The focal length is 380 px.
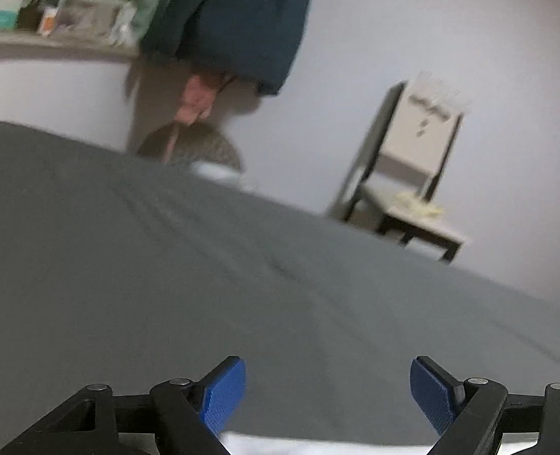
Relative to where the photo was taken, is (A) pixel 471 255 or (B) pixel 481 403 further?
(A) pixel 471 255

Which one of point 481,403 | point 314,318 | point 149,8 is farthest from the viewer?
point 149,8

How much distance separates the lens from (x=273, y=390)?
0.848 feet

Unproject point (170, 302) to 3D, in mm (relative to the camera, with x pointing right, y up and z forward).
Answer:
(-93, -60, 308)

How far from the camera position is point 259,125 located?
5.483 feet

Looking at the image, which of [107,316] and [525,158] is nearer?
[107,316]

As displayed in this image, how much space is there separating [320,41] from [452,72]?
673mm

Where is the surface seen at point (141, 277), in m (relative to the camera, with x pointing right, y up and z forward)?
(-0.124, -0.041, 0.324)

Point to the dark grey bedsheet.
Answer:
(137, 245)

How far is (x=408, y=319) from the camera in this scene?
426 mm

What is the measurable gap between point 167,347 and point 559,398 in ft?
0.81

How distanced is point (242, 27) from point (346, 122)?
28.72 inches

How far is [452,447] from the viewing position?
6.2 centimetres

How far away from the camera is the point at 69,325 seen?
233 mm

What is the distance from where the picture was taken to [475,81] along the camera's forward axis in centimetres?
167.0

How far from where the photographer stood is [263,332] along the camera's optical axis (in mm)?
320

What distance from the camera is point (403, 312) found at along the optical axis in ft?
1.44

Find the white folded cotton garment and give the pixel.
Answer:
(319, 450)

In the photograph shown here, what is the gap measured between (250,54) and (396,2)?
816 mm
